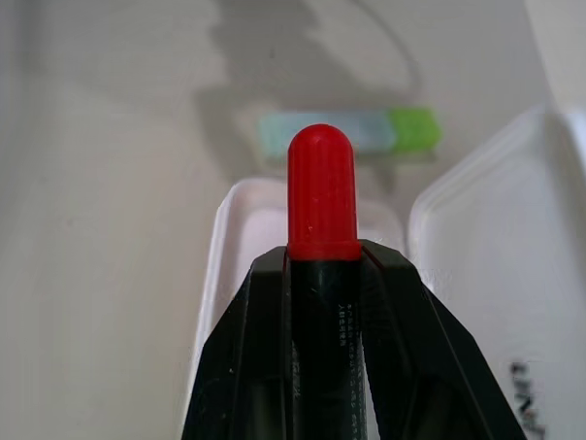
Input: Report the depth value at the spot at pixel (538, 122). A rough figure will do.
Output: around 144 millimeters
Input: Report the depth value at the spot at pixel (517, 174). A rough figure will do.
Output: around 155 millimeters
Input: How far into the scene is the spot at pixel (418, 313), counting from the camera? A rough figure will do.
Output: around 68 millimeters
Input: camera to the spot at pixel (482, 386) distance pls
A rough figure will do.
Output: around 59 millimeters
Input: closest to cam between the spot at pixel (16, 82) and the spot at pixel (551, 403)?
Output: the spot at pixel (551, 403)
Input: In this photo, does the spot at pixel (435, 317) lie less than 100 millimeters from the point the shot was taken from?
Output: yes
Input: what is distance between the spot at pixel (435, 317) and the spot at pixel (482, 386)
A rough figure will do.
Output: around 13 millimeters
